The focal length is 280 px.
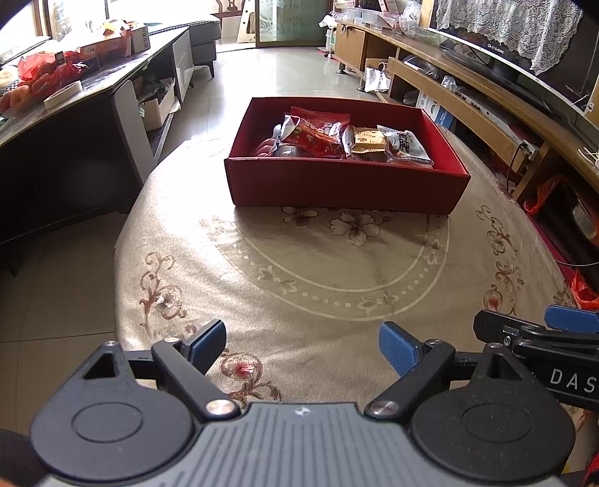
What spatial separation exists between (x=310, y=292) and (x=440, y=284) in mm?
141

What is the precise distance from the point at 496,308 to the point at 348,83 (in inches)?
61.69

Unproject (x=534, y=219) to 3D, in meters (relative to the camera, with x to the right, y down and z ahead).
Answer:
(0.557, -0.100, 0.492)

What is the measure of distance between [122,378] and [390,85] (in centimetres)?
119.8

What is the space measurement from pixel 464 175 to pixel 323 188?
0.549ft

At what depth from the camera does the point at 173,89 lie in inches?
32.96

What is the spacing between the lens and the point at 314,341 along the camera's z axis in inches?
9.29

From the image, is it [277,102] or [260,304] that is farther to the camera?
[277,102]

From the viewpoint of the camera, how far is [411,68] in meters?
0.720

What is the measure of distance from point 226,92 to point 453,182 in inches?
53.53

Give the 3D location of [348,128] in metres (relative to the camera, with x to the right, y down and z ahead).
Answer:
(0.064, -0.187, 0.359)

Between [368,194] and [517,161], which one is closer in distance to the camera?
[368,194]

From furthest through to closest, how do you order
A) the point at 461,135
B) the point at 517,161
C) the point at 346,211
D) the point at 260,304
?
the point at 461,135 > the point at 517,161 > the point at 346,211 > the point at 260,304

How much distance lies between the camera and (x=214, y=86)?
129.5 cm

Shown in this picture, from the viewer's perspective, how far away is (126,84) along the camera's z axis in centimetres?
37.3

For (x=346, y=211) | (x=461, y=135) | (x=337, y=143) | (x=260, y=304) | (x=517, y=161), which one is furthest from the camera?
(x=461, y=135)

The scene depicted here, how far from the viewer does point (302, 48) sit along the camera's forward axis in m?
2.016

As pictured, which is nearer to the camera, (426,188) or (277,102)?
(426,188)

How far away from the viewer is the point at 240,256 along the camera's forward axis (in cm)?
28.3

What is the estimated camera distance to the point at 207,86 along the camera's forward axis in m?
1.304

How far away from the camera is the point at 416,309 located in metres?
0.256

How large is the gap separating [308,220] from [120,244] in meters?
0.238

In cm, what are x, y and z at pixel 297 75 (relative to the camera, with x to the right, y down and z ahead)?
(-3.4, -112.6, 142.9)
